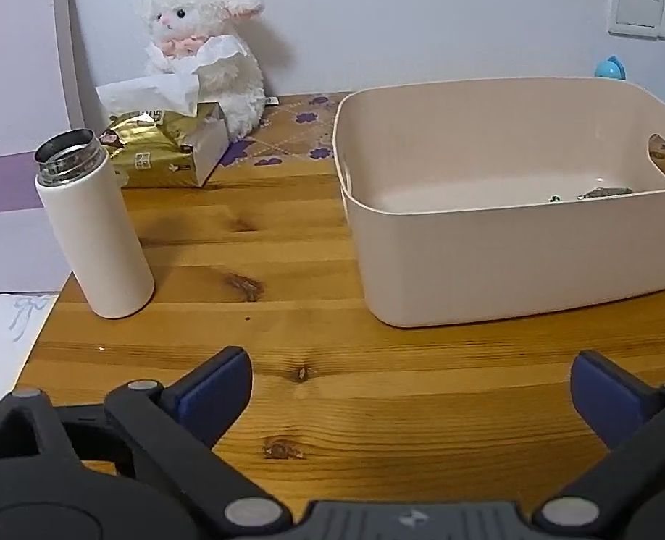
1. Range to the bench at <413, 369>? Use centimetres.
37.9cm
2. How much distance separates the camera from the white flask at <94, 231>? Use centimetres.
39.3cm
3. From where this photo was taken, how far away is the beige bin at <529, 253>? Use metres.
0.339m
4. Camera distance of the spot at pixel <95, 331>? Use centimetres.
44.3cm
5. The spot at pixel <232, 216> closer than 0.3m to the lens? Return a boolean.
False
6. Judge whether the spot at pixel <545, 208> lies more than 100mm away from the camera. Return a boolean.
True
